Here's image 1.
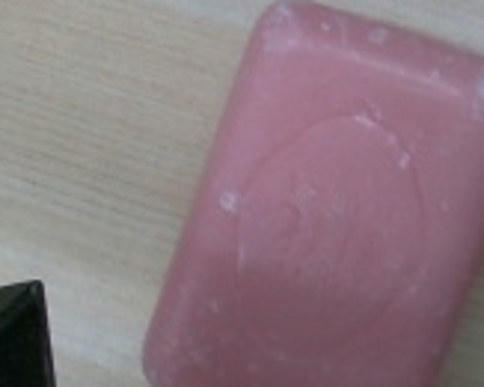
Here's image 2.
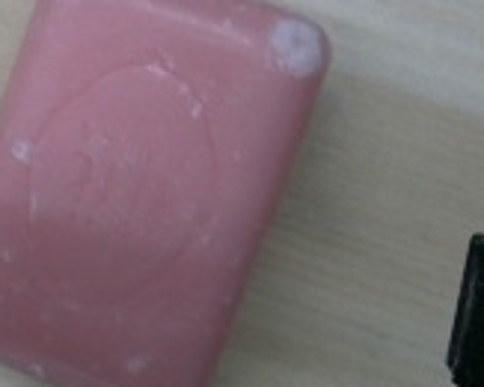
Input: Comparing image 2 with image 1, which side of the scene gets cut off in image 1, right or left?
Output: Right
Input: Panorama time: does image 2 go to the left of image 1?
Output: No
